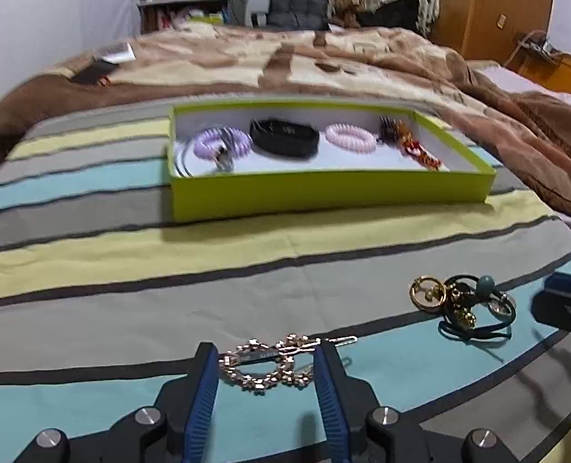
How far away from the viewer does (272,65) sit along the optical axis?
85.2cm

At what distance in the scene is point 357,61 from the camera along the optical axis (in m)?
1.081

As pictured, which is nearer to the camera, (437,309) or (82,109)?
(437,309)

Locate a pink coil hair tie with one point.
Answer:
(351, 137)

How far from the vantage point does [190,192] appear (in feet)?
0.657

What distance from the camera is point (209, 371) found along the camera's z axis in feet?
0.321

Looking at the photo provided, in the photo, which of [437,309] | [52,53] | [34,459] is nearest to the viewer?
[34,459]

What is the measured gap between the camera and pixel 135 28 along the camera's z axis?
6.639ft

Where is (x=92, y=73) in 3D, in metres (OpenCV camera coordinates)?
(-0.481, -0.420, 0.696)

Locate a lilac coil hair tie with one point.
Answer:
(223,141)

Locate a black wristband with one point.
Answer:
(284, 139)

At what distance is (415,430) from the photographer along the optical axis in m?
0.067

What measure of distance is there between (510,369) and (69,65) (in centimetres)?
106.3

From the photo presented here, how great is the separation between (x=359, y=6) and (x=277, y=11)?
619 millimetres

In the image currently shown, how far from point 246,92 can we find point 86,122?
36.7cm

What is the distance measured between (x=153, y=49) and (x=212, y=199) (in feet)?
3.175

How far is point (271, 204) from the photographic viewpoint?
222mm

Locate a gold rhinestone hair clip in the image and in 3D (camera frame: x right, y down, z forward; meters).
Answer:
(270, 362), at (-0.007, 0.058, 0.143)

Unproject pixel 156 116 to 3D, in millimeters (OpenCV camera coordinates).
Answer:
(-148, -138, 362)

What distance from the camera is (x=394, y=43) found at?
4.073ft

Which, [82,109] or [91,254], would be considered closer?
[91,254]

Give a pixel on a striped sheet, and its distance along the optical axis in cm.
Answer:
[115,271], 17.4 cm

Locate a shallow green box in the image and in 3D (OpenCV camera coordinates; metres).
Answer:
(325,192), at (0.027, -0.027, 0.228)
